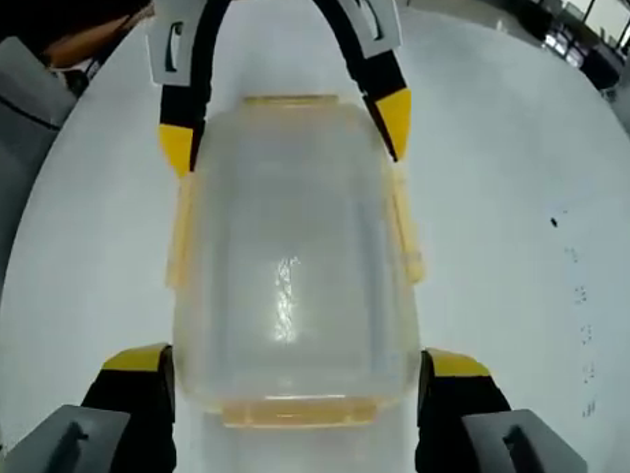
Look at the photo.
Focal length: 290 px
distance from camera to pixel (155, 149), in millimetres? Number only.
238
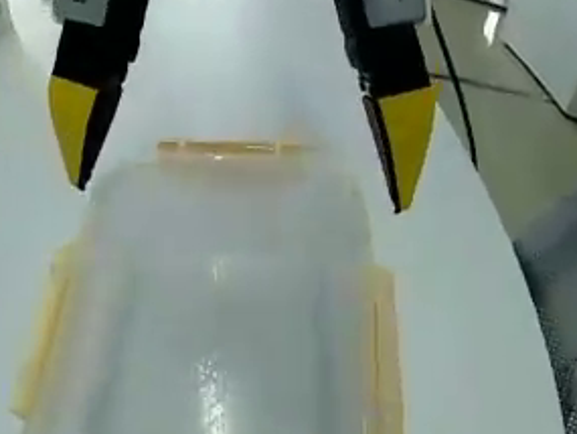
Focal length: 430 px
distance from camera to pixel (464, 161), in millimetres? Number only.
312
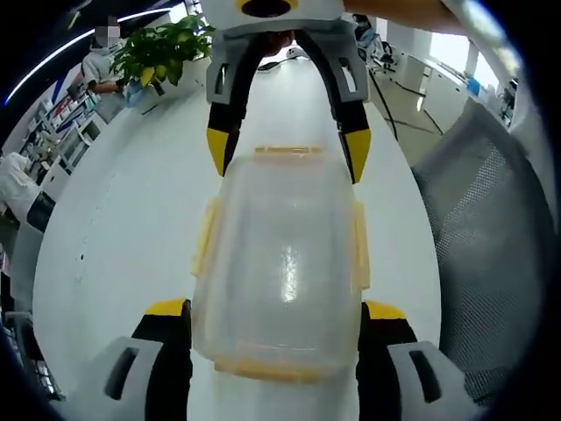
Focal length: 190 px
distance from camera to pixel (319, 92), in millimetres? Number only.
368
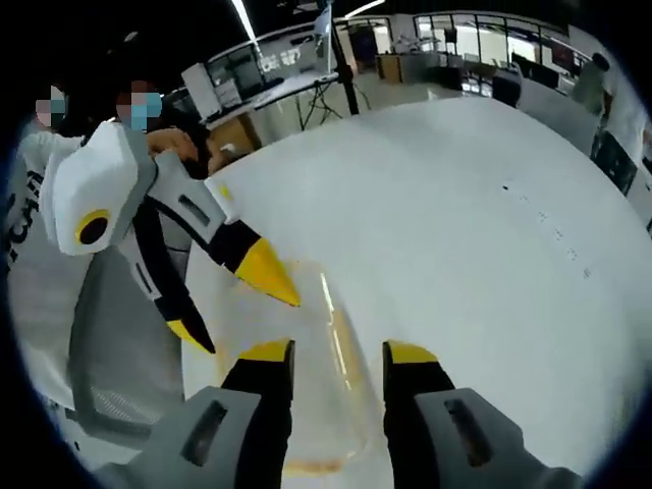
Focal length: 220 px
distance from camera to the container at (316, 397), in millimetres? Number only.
177
